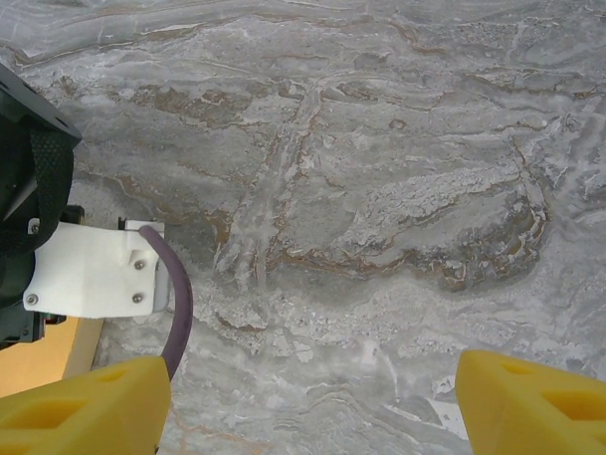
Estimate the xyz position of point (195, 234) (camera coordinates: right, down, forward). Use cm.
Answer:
(-8.9, 0.6, 32.3)

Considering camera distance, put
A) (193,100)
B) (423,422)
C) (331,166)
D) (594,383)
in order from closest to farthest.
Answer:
(594,383), (423,422), (331,166), (193,100)

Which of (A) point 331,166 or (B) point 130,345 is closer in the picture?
(B) point 130,345

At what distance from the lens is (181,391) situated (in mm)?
278

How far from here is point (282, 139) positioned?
34.9 centimetres

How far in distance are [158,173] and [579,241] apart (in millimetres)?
348

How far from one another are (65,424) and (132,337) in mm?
255

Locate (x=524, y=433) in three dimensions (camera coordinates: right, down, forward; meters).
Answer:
(0.038, 0.036, 0.066)

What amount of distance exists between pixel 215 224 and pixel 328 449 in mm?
187

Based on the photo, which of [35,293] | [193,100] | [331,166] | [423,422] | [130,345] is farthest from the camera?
[193,100]

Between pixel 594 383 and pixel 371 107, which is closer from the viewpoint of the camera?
pixel 594 383

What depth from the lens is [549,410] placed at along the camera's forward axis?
0.208 feet

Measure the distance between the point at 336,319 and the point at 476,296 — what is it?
103mm

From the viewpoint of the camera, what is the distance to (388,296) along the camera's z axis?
0.288 m

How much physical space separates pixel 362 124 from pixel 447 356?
20.3cm

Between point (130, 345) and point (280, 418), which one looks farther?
point (130, 345)

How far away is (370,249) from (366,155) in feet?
0.278

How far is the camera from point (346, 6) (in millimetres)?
402

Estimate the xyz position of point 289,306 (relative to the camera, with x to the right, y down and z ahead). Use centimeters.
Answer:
(-1.0, 5.9, 29.3)

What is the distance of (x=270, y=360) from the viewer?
0.280 m

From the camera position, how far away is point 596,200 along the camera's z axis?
0.976ft

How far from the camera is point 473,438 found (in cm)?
8.8

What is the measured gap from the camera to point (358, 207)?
0.316 meters
